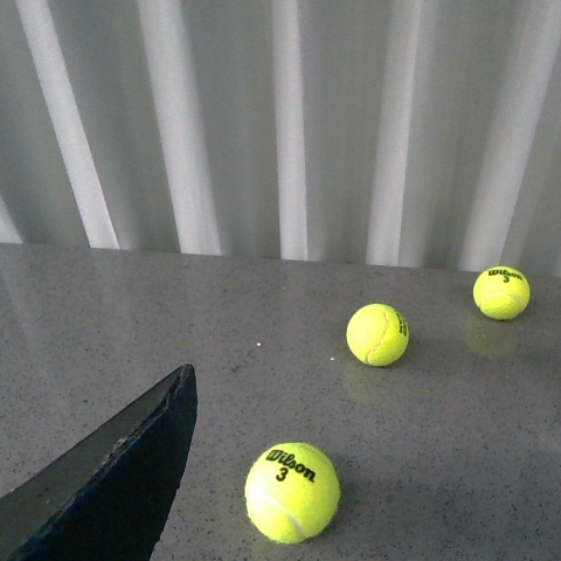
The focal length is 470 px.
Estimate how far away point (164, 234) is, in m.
0.730
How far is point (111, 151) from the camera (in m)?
0.635
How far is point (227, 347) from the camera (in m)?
0.523
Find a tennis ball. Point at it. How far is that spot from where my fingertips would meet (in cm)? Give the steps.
Where the fingertips would meet: at (381, 385), depth ≈ 10.2 cm
Tennis ball: at (292, 491), depth ≈ 31.0 cm
Forward = object depth − fingertip depth = 31.0 − 10.2 = 20.8 cm
Right of the fingertips ≈ -4.1 cm
Down from the fingertips ≈ 11.5 cm
Distance = √(forward² + right² + down²) = √(20.8² + (-4.1)² + 11.5²) = 24.1 cm
